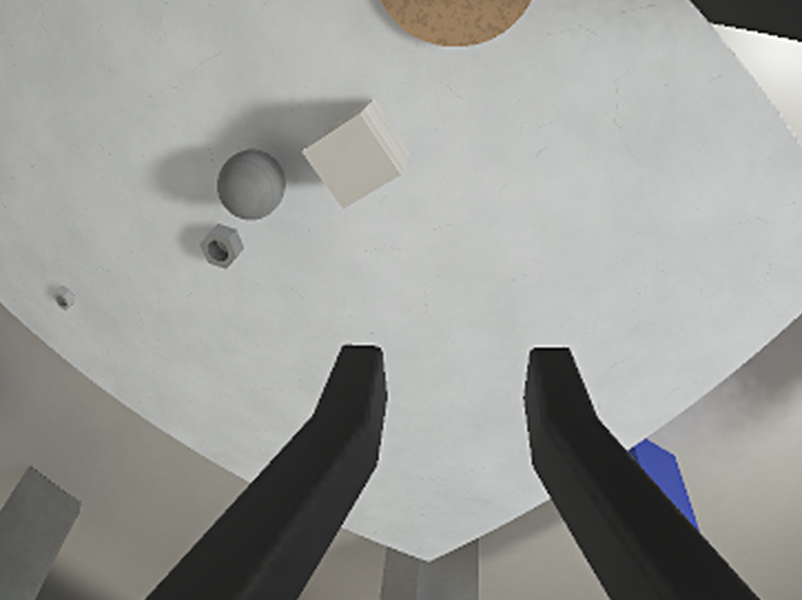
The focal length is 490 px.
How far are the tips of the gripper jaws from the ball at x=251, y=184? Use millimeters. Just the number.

203

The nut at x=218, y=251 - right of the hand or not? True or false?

false

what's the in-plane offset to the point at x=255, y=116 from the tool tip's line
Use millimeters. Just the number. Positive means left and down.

+125, -7

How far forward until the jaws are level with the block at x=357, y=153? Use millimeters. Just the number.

164

